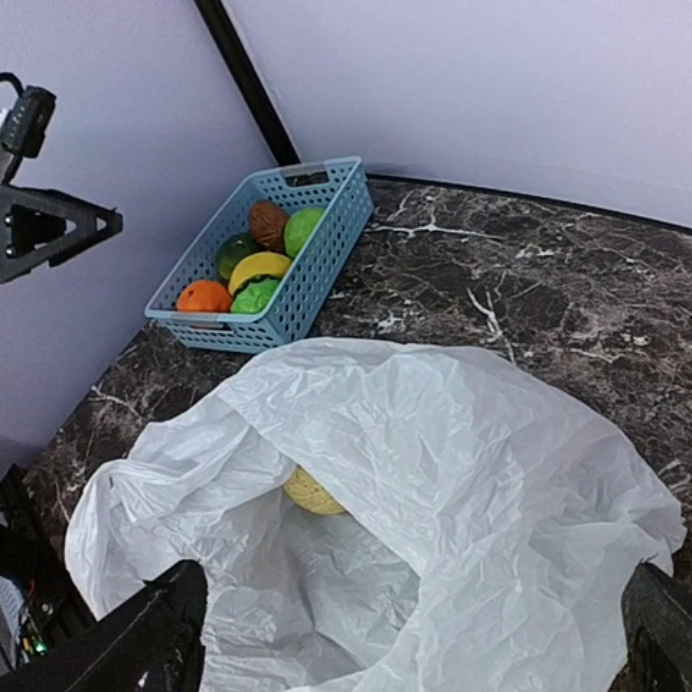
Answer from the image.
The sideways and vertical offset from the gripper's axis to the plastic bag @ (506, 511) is 1.5 inches right and 2.4 inches down.
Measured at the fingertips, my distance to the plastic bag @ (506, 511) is 4.5 inches.
